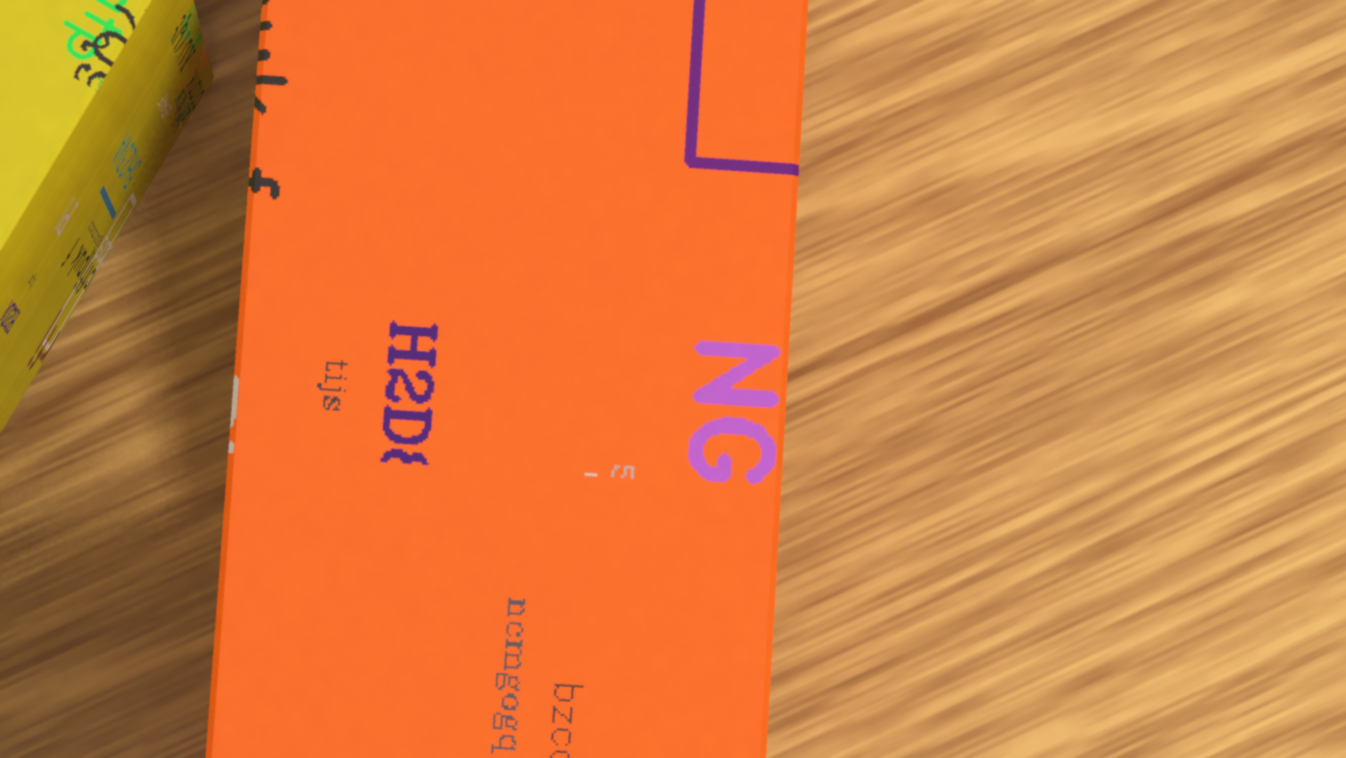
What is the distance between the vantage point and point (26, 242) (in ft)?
1.713

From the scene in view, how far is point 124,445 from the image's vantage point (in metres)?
0.580

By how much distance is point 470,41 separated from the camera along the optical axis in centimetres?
51.3

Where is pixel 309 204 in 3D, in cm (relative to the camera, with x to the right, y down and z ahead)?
(-4.4, -2.1, 50.9)

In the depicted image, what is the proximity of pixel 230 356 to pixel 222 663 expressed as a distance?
91mm

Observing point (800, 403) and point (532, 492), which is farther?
point (800, 403)

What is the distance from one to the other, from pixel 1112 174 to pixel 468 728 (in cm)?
14.5

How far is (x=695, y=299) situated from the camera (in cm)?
50.9

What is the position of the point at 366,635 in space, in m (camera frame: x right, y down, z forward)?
(-0.037, 0.031, 0.502)

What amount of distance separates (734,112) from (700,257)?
19mm

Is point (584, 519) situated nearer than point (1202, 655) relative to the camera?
Yes

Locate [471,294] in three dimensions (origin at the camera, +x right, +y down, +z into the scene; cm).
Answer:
(-2.5, -1.0, 50.8)

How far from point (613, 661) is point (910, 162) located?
11.7 centimetres

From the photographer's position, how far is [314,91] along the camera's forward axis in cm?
51.1

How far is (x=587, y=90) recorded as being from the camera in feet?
1.681

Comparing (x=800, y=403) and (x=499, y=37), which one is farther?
(x=800, y=403)

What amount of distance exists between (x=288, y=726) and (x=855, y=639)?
0.109 m

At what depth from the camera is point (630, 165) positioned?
51.1 cm

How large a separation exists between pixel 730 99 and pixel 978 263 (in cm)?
8.7

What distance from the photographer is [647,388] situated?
0.508 m

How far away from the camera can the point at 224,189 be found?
58.6 cm
